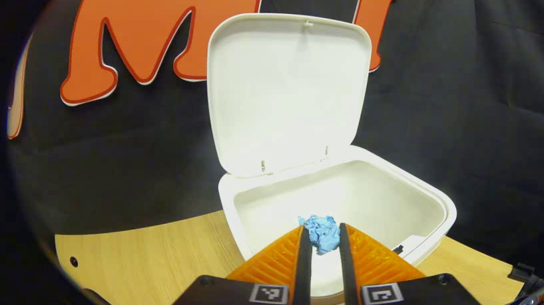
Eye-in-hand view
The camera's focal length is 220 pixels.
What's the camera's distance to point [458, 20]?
~0.346 meters.
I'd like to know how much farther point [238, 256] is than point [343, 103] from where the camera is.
~0.160 meters.
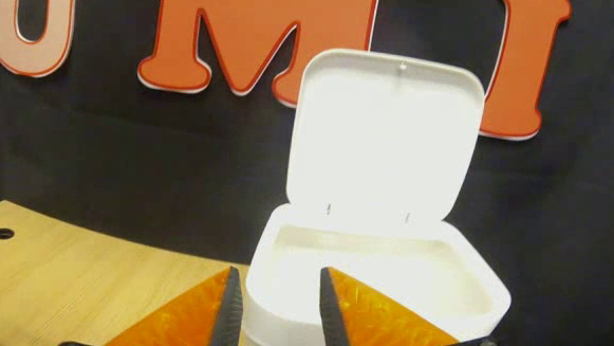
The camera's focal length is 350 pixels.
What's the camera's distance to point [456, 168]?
~0.342 meters.
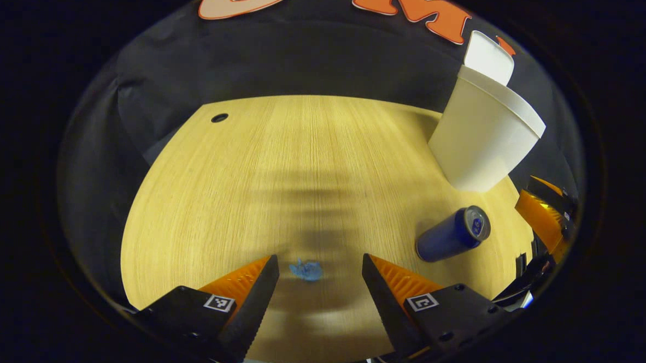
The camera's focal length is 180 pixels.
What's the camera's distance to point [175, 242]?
~0.173 meters.
